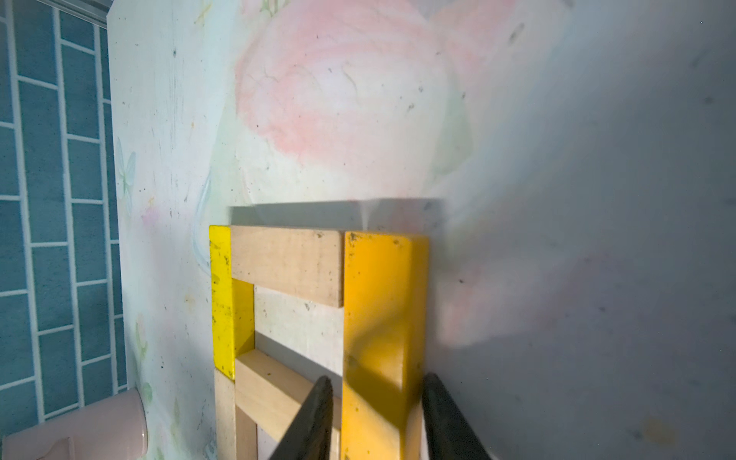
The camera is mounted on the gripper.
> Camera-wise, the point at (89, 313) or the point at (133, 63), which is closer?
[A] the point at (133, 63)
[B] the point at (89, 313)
[A]
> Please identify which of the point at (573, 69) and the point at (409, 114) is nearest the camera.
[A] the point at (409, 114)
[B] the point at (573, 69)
[B]
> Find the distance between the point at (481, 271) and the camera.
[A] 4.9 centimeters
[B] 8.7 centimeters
[B]
